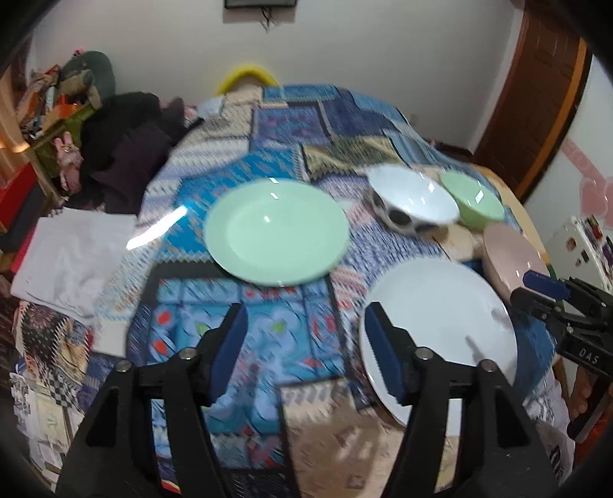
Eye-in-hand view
Q: How far from the camera would you say the green plate at pixel (276, 234) is?
A: Approximately 11.4 inches
Q: How far is the pink bowl at pixel (510, 257) from me, looking through this camera?
A: Approximately 10.4 inches
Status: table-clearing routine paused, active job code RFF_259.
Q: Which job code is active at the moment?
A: The active job code is RFF_259.
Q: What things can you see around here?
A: I can see plates, several bowls, a patterned tablecloth, a folded white cloth, some dark clothing, a pink plush toy, a brown door and black gripper parts.
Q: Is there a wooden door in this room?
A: Yes, a brown wooden door is at the upper right.
Q: Quick check: how far is the patterned tablecloth at pixel (269, 348) from the pink bowl at pixel (510, 257)?
A: Approximately 14.3 inches
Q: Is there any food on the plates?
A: No, they're empty.
Q: Confirm or deny: the green plate at pixel (276, 234) is wider than 5 inches. Yes or no?
A: Yes
